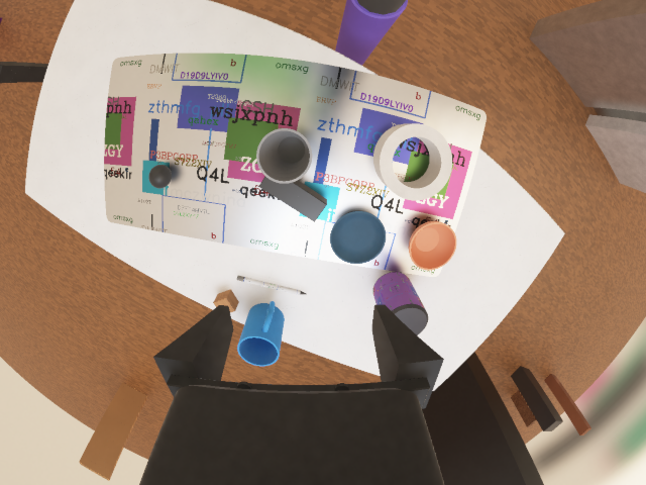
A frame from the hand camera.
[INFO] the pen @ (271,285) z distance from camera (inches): 19.9
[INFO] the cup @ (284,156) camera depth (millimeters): 421
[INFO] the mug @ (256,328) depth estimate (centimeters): 45.9
